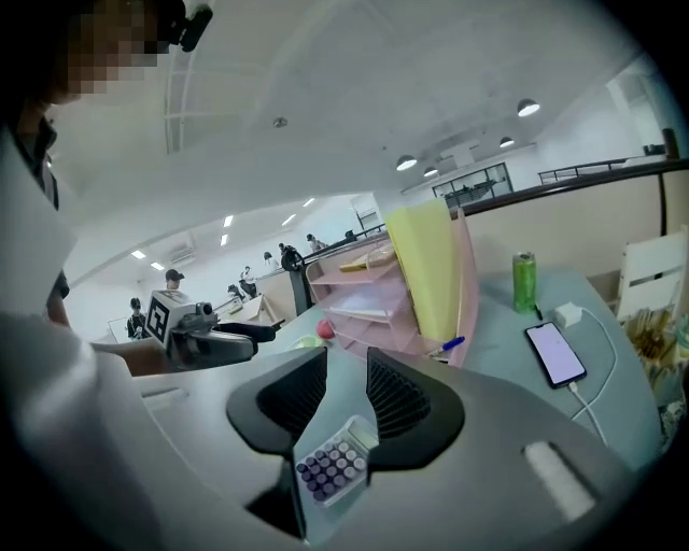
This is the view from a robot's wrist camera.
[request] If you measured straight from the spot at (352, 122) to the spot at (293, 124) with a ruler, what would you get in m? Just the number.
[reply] 1.34
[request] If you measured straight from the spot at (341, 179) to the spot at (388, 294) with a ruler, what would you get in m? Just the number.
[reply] 4.40
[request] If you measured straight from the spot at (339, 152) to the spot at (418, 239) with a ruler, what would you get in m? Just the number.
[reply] 4.52
